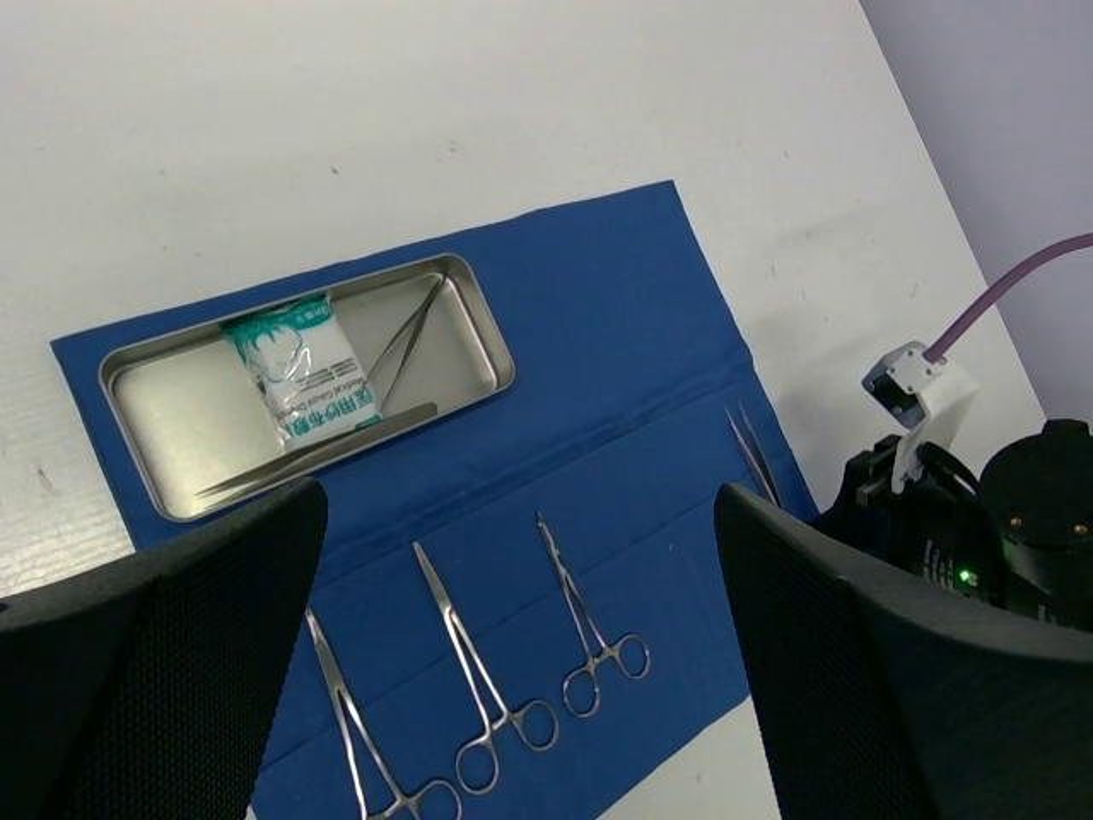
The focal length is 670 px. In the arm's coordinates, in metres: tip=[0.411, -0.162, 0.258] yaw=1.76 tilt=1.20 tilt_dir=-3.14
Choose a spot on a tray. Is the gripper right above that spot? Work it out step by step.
Tray: pixel (195, 422)
Where the gripper would land: (341, 554)
Error right in the image ≈ -0.080 m
Error up in the image ≈ 0.063 m
Image right, in the arm's axes = (cos(yaw), sin(yaw)) = (cos(1.76), sin(1.76)) = (-0.188, 0.982)
Image up, in the arm's axes = (-sin(yaw), cos(yaw)) = (-0.982, -0.188)
Move = error right × image right + error up × image up = -0.080 × (-0.188, 0.982) + 0.063 × (-0.982, -0.188) = (-0.047, -0.090) m
Goal = tip + move = (0.411, -0.162) + (-0.047, -0.090) = (0.364, -0.252) m
Distance to move = √((-0.047)² + (-0.090)²) = 0.102 m
Lined up (within 0.02 m)? 0.102 ≥ 0.02, so no
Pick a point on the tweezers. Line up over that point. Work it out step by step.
Tweezers: pixel (748, 445)
Where the gripper would land: (341, 554)
Error right in the image ≈ 0.288 m
Error up in the image ≈ 0.093 m
Image right, in the arm's axes = (cos(yaw), sin(yaw)) = (cos(1.76), sin(1.76)) = (-0.188, 0.982)
Image up, in the arm's axes = (-sin(yaw), cos(yaw)) = (-0.982, -0.188)
Move = error right × image right + error up × image up = 0.288 × (-0.188, 0.982) + 0.093 × (-0.982, -0.188) = (-0.145, 0.265) m
Goal = tip + move = (0.411, -0.162) + (-0.145, 0.265) = (0.266, 0.103) m
Distance to move = √((-0.145)² + 0.265²) = 0.302 m
Lined up before the move (within 0.02 m)? 0.302 ≥ 0.02, so no
